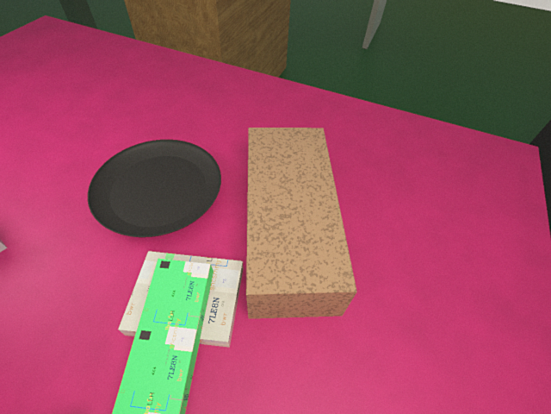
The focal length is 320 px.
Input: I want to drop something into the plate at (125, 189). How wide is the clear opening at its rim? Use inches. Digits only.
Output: 7
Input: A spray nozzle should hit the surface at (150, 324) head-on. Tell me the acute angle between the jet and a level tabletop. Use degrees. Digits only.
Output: 82
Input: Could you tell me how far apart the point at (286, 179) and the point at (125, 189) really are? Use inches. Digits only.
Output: 9
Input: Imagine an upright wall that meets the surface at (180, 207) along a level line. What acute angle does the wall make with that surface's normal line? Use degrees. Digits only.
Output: 0
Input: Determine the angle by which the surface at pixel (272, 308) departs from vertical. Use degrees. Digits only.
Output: 0
